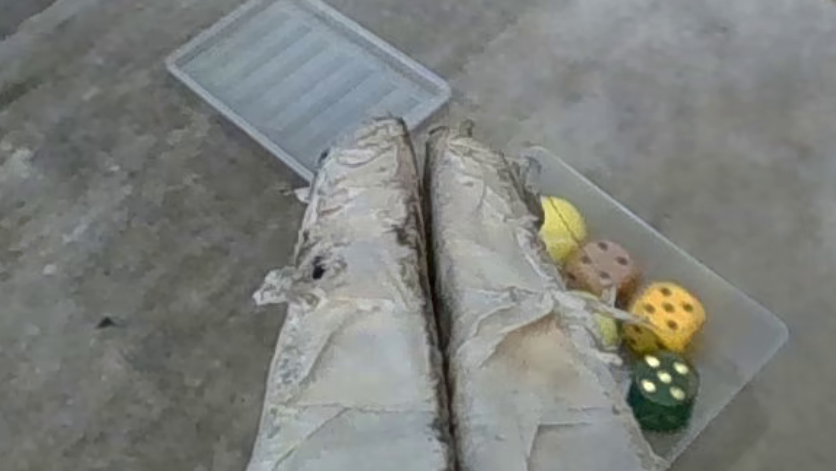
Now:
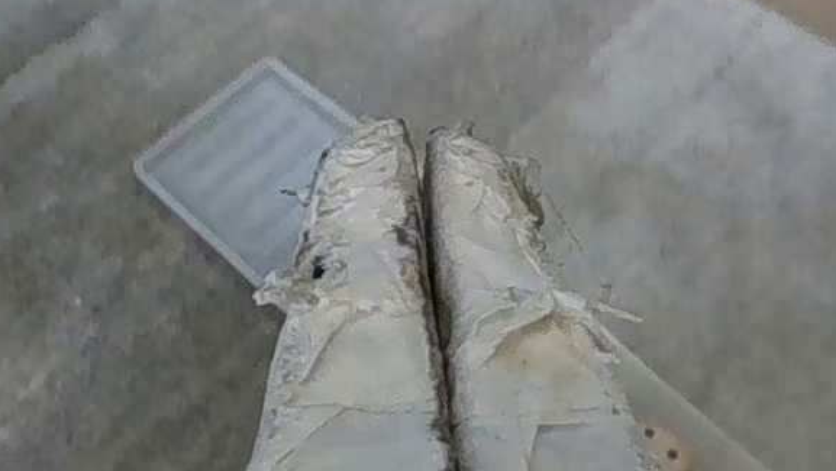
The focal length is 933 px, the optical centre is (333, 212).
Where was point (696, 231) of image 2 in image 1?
[648, 110]
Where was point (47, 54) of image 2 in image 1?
out of view
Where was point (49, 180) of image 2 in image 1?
[92, 77]
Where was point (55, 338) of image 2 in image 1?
[96, 196]
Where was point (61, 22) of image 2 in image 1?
out of view
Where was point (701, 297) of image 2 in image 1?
[652, 160]
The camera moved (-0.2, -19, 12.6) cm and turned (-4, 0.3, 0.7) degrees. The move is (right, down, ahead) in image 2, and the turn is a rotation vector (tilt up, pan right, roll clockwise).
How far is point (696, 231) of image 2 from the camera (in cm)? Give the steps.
Same point in image 1: (648, 110)
Lens distortion: small
Without the rotation = (648, 110) rotated by (4, -0.3, -0.7) degrees = (644, 40)
Disparity in y = 40 − 231 = -191 px
Pixels from centre = 40 − 212 = -172 px
Depth = (focal length × move down − pixels from centre × move ahead) / disparity = (933 × (-19) − (-172) × 12.6) / (-191) = (-17727 − (-2167.2)) / (-191) = -15559.8 / (-191) = 81.5 cm
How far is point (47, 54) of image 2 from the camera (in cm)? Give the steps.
Same point in image 1: out of view, so can't triangulate
Estimated depth ≈ 99.3 cm
